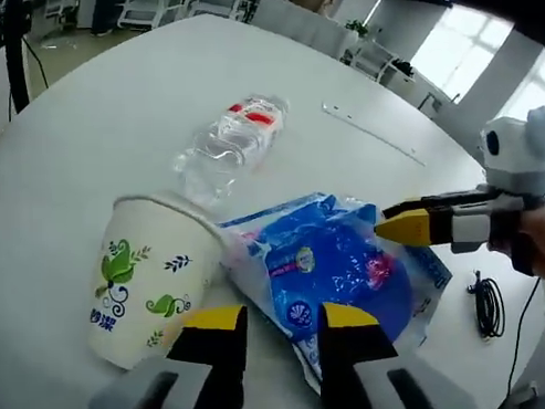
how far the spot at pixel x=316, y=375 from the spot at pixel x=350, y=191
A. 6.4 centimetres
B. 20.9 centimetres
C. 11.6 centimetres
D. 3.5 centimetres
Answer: B
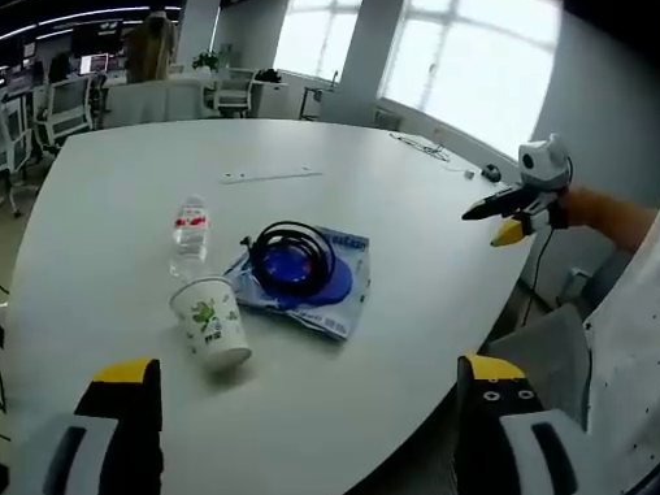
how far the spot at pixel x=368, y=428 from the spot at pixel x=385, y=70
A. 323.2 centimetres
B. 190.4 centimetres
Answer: A
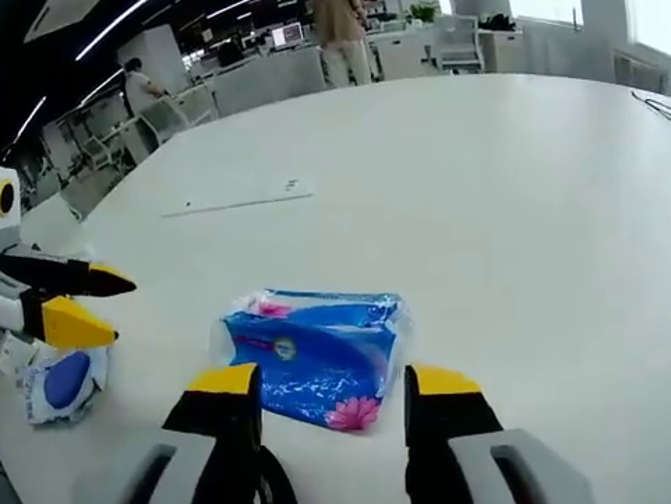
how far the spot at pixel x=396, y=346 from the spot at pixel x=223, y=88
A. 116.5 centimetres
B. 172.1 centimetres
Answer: A
